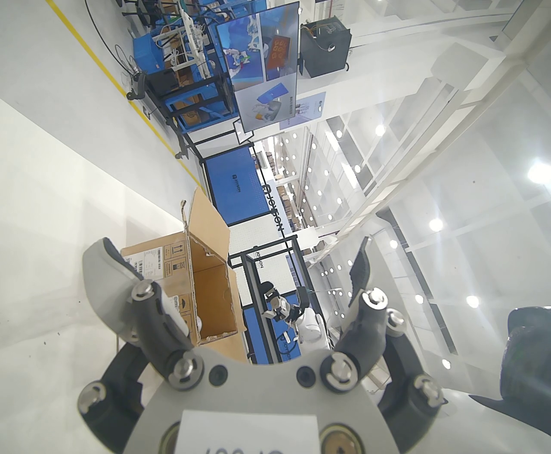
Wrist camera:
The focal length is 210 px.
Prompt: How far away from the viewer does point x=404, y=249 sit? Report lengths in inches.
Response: The camera is 294.3 in from point x=404, y=249.

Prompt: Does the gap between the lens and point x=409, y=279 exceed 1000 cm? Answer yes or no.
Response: No.

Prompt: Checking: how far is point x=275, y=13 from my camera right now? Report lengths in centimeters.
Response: 183.0 cm, roughly.

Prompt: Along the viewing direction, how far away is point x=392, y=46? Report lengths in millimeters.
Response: Maybe 3445 mm.

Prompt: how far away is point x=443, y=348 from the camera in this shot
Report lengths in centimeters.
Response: That's 687.4 cm.

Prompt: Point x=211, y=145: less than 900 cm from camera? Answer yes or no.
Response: Yes.

